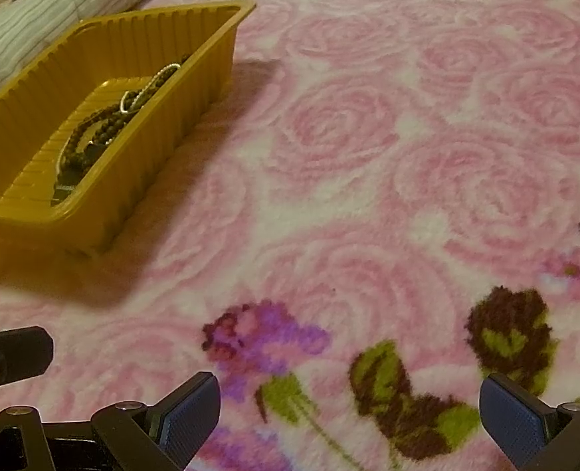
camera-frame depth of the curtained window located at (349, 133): Not visible.
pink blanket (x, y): (484, 101)
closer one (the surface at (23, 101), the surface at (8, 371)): The surface at (8, 371).
